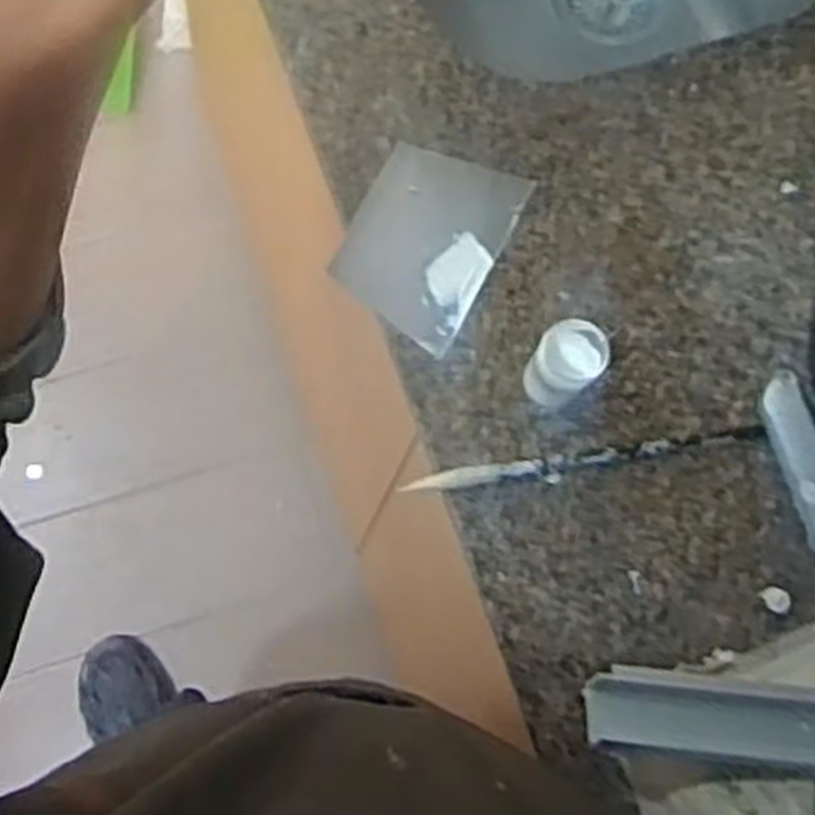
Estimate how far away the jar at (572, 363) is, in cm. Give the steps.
Edge pixels: (599, 327), (529, 398)
True size parallel to the image plane ≈ 6.4 cm
Apparent size = √((599 − 529)² + (398 − 327)²) = 100 px
Focal length ≈ 1100 px
Distance = focal length × true size / apparent size = 1100 × 6.4 / 100 = 70.4 cm
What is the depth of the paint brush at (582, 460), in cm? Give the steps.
Edge pixels: (399, 488), (766, 433)
True size parallel to the image plane ≈ 23.8 cm
Apparent size = √((766 − 399)² + (488 − 433)²) = 371 px
Distance = focal length × true size / apparent size = 1100 × 23.8 / 371 = 70.6 cm
